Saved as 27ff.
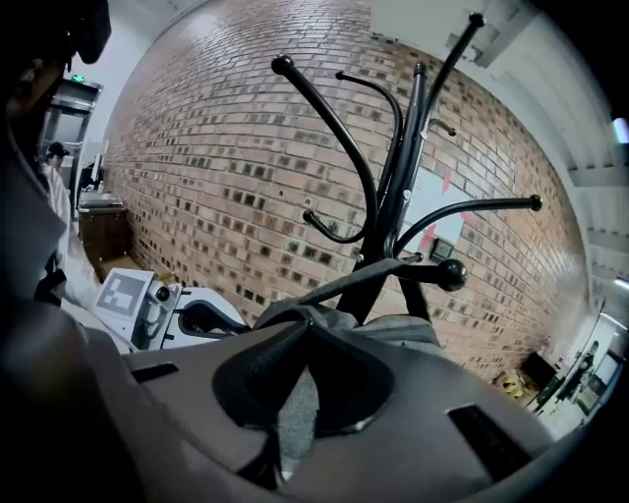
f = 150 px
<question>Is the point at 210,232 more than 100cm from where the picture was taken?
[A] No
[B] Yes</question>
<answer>[A]</answer>
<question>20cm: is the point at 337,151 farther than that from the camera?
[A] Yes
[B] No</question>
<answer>[A]</answer>
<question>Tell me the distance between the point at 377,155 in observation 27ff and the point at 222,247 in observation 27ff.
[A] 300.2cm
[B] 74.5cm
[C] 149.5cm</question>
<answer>[B]</answer>
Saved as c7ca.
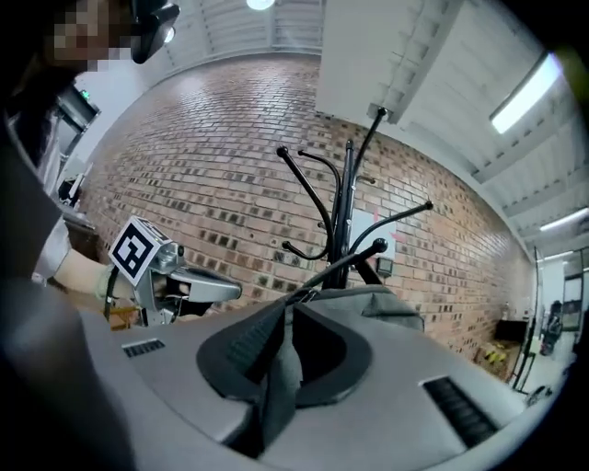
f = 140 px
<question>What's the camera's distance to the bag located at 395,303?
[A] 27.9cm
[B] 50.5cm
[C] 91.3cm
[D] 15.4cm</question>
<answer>[D]</answer>
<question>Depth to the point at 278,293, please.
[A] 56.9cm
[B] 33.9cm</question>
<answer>[A]</answer>
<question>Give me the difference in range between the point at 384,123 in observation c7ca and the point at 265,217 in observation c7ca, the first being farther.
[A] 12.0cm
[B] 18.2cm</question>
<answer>[B]</answer>
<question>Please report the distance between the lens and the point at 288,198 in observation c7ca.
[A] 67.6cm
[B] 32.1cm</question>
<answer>[A]</answer>
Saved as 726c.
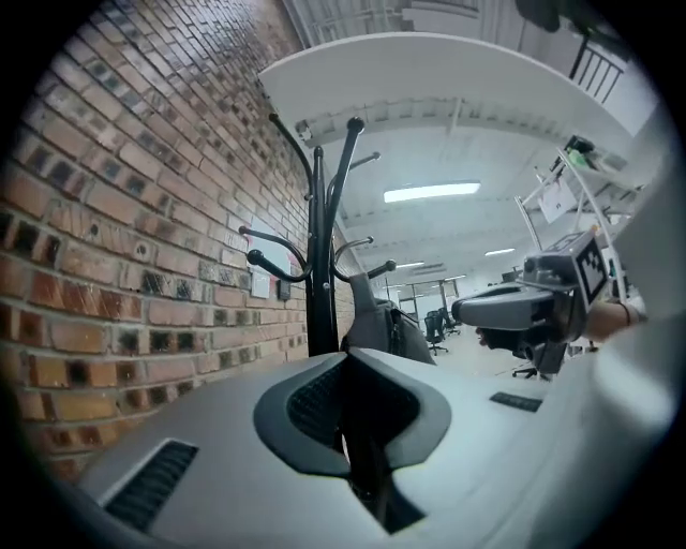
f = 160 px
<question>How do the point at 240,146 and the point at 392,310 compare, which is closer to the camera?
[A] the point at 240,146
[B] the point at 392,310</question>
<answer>[B]</answer>
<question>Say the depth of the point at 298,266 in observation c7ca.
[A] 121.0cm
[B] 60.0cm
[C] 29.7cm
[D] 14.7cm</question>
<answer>[B]</answer>
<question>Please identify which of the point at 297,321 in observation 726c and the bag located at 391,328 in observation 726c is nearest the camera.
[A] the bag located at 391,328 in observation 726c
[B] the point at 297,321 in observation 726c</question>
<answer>[A]</answer>
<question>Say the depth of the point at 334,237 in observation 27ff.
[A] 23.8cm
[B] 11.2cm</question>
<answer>[A]</answer>
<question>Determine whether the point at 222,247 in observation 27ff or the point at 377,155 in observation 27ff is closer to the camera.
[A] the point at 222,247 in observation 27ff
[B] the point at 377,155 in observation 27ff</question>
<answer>[B]</answer>
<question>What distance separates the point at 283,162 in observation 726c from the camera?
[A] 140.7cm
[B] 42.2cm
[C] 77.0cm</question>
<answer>[C]</answer>
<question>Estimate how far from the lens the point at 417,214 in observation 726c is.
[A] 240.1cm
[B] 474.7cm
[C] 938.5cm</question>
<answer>[A]</answer>
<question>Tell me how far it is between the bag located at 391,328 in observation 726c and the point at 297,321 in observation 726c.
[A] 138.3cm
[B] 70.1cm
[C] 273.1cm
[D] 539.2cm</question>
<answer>[B]</answer>
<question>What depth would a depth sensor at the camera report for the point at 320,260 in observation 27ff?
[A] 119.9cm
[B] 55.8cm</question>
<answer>[B]</answer>
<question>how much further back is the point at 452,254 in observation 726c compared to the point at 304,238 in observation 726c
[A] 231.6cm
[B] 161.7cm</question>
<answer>[A]</answer>
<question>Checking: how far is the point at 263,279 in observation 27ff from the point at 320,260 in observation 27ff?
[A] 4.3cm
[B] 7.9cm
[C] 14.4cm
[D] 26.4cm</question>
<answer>[D]</answer>
